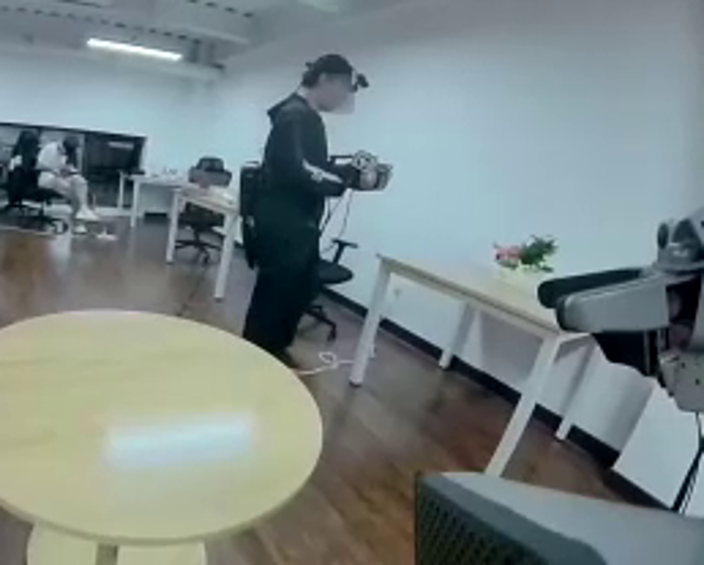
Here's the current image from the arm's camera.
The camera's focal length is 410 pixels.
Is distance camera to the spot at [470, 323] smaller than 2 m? no
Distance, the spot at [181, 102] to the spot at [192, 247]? 2.54 m
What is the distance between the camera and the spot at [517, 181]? 2.71 m
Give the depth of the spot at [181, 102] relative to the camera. 5.53 m
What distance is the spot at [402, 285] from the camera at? 3.48 m
